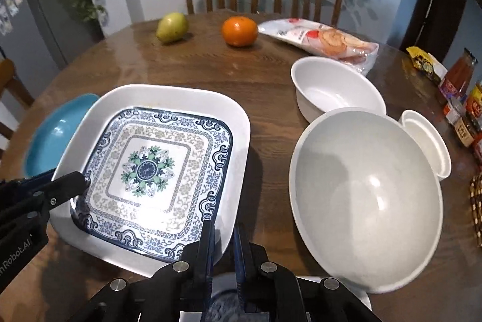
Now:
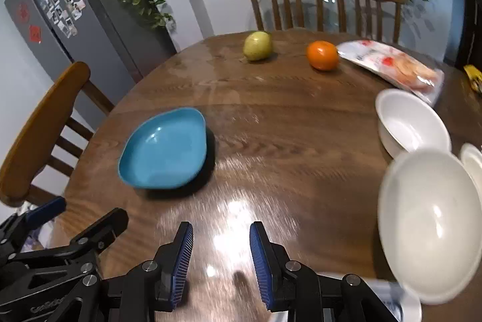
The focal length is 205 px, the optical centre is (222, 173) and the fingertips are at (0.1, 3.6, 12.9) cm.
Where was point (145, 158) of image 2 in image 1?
[50, 152]
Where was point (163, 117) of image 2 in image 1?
[67, 107]
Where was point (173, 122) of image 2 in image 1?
[75, 111]
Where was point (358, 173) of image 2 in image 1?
[270, 145]
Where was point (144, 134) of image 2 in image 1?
[50, 127]
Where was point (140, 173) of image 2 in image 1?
[45, 167]
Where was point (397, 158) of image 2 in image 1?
[313, 122]
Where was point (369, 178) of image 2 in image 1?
[284, 149]
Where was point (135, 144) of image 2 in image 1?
[42, 139]
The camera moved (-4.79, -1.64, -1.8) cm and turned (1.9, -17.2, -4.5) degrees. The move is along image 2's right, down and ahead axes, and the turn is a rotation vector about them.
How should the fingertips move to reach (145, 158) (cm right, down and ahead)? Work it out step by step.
In image 1: (50, 152)
Lens distortion: too large to triangulate
Estimated depth ≈ 29.3 cm
Right of the camera ≈ -11.6 cm
Down from the camera ≈ -2.2 cm
Offset = (right, down, depth) - fingertips = (-11.6, -2.2, 29.3) - (0.1, 3.6, 12.9) = (-11.7, -5.8, 16.4) cm
Between the fingers? no
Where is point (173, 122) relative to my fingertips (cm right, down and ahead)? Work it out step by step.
In image 1: (75, 111)
Lens distortion: too large to triangulate
Estimated depth ≈ 31.0 cm
Right of the camera ≈ -7.8 cm
Down from the camera ≈ -8.0 cm
Offset = (right, down, depth) - fingertips = (-7.8, -8.0, 31.0) - (0.1, 3.6, 12.9) = (-7.9, -11.6, 18.1) cm
Between the fingers? no
